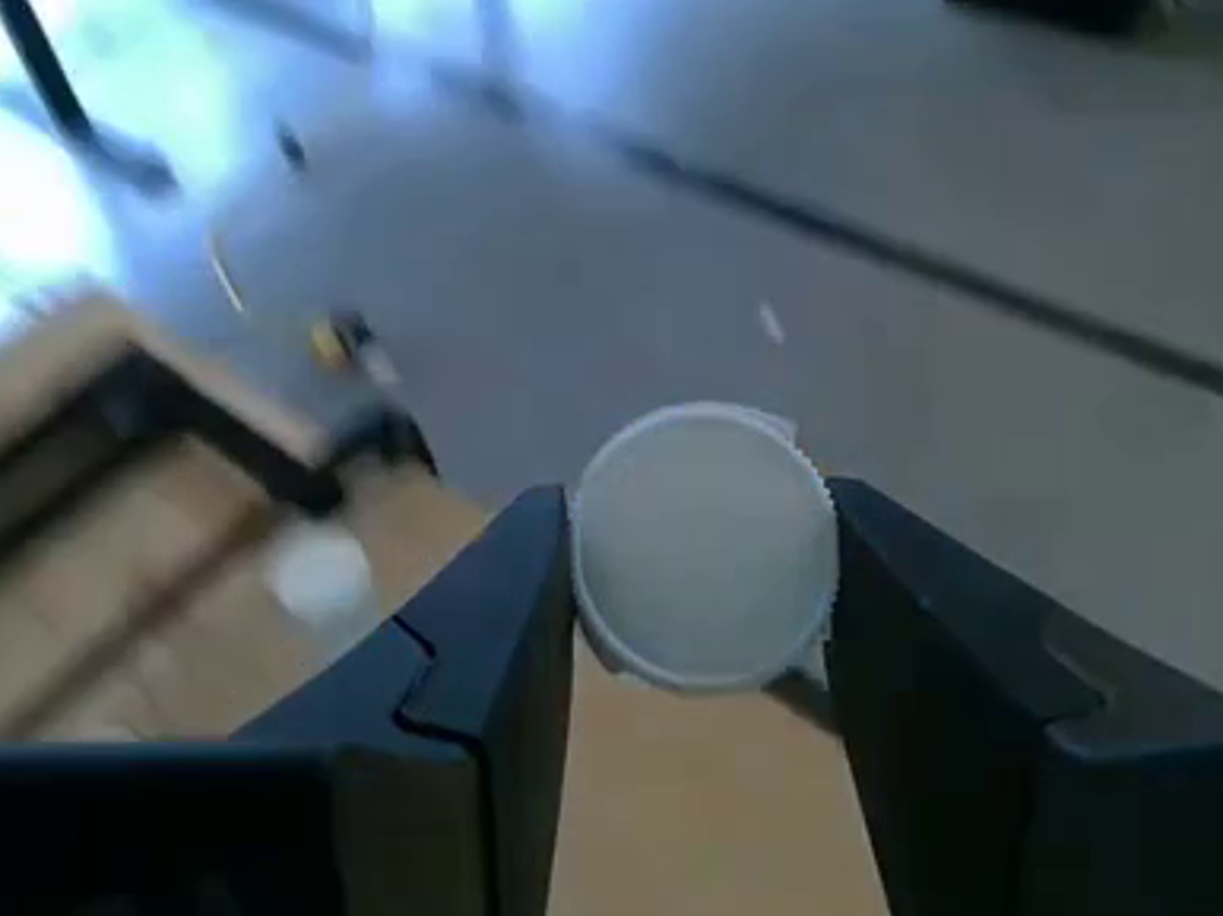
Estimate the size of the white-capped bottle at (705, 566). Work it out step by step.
Physical size ≈ 2.5 cm
Edge pixels: (696, 404), (713, 689)
Apparent size = √((713 - 696)² + (689 - 404)²) = 286 px
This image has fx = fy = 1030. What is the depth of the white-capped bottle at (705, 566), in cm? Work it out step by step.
Depth = focal length · physical size / apparent size = 1030 · 2.5 / 286 = 9.0 cm
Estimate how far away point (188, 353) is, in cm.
61.5
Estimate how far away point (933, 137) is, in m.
2.13
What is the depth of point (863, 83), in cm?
229.1
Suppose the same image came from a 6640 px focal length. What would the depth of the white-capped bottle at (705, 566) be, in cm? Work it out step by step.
Depth = focal length · physical size / apparent size = 6640 · 2.5 / 286 = 58.0 cm
